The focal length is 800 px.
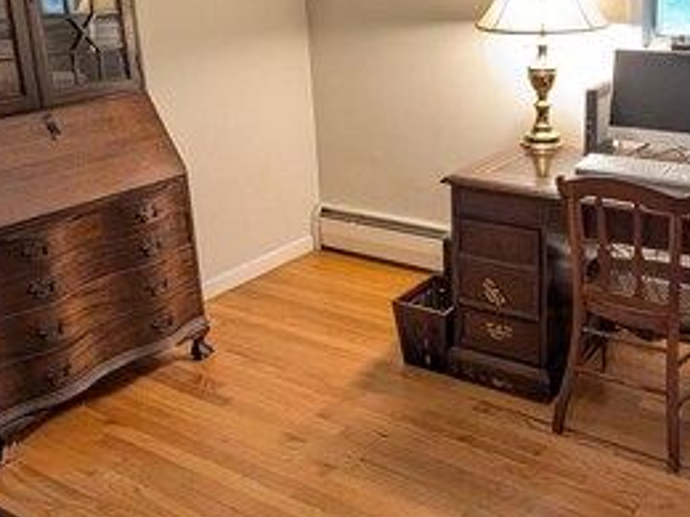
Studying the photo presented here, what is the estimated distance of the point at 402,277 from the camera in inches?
145

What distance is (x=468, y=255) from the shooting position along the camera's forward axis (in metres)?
2.65

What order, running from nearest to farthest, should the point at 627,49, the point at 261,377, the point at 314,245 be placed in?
the point at 627,49
the point at 261,377
the point at 314,245

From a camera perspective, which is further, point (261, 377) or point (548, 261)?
point (261, 377)

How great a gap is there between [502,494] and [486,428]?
316 millimetres

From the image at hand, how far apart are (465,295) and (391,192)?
112 centimetres

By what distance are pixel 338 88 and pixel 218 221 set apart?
2.67 feet

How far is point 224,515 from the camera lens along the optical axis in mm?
2307

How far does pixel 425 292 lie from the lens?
9.72ft

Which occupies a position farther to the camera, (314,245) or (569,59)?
(314,245)

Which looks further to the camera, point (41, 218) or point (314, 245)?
point (314, 245)

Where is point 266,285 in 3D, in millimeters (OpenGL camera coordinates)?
(-324, -102, -3709)

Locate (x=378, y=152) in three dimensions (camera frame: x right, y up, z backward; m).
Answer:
(0.17, 0.50, -3.70)

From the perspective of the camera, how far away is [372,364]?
2.98 m

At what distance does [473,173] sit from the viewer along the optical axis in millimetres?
2593

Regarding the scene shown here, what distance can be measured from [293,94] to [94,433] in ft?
5.66

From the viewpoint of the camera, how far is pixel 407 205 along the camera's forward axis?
145 inches

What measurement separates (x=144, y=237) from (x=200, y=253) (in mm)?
738

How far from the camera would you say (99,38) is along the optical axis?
273cm

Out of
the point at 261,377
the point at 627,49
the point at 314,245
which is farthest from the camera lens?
the point at 314,245

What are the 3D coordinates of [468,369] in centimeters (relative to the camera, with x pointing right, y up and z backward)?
(43, -37, -278)

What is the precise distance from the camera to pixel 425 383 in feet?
9.26

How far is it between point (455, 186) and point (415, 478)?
2.91 ft
